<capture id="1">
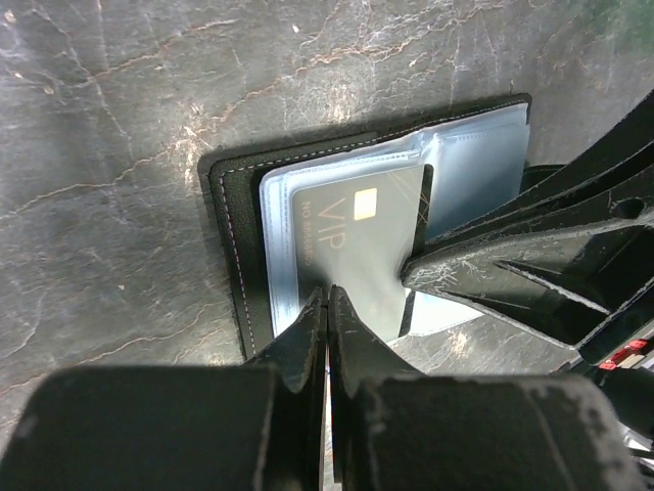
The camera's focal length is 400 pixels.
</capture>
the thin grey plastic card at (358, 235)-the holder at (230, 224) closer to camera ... holder
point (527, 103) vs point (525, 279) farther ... point (527, 103)
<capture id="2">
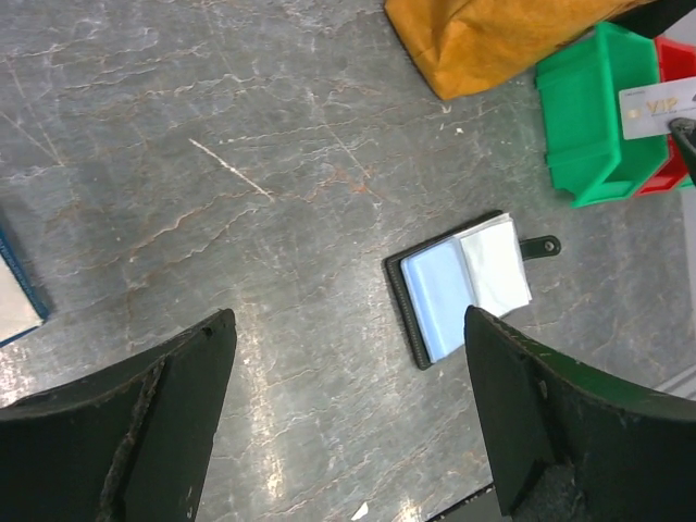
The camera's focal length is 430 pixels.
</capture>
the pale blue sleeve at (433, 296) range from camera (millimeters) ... 379
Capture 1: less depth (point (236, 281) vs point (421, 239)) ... point (236, 281)
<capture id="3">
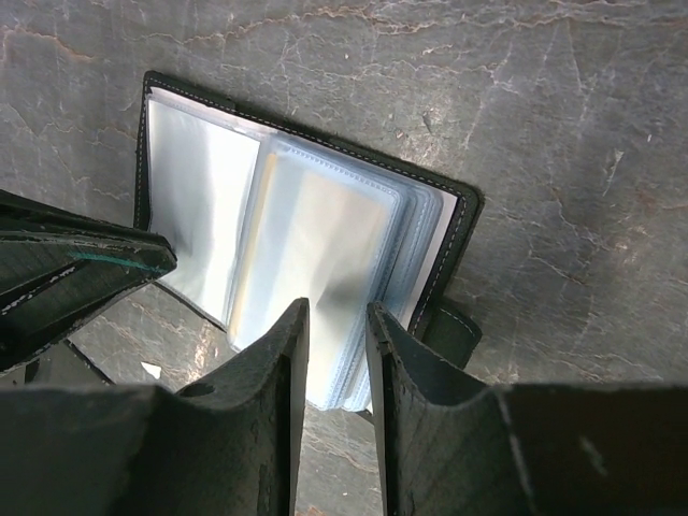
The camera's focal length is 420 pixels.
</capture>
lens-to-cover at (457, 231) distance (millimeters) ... 140
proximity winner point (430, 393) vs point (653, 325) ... point (430, 393)
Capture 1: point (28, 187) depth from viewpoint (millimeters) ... 96
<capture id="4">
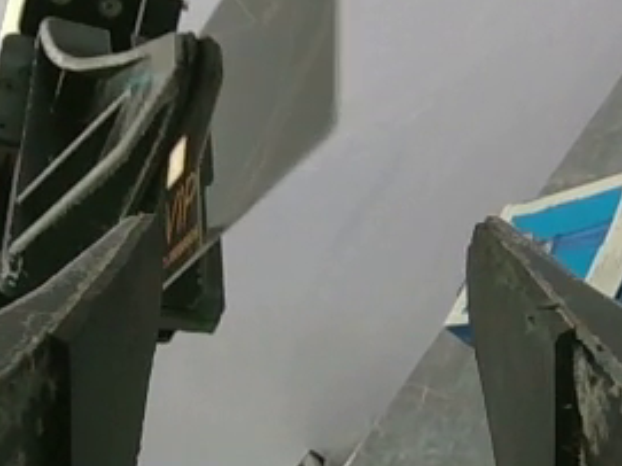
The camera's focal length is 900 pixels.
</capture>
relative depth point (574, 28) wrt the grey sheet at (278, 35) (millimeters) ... 670
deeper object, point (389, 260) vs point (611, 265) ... point (389, 260)
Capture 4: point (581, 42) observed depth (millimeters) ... 818
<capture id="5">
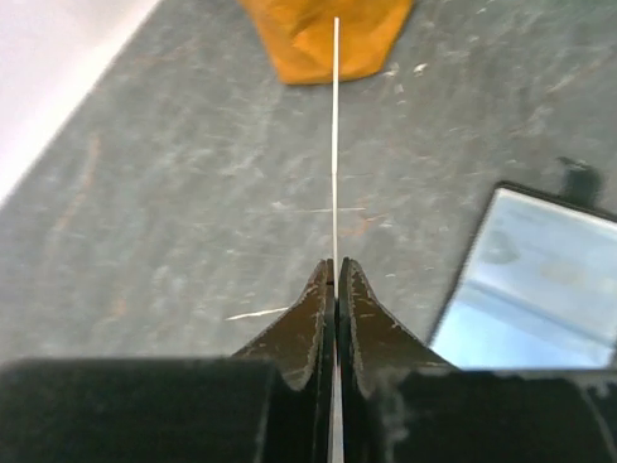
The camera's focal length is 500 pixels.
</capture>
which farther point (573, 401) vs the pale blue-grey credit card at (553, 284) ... pale blue-grey credit card at (553, 284)
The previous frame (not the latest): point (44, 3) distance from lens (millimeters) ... 310
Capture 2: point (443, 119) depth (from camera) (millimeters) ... 405
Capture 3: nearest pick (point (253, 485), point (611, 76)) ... point (253, 485)
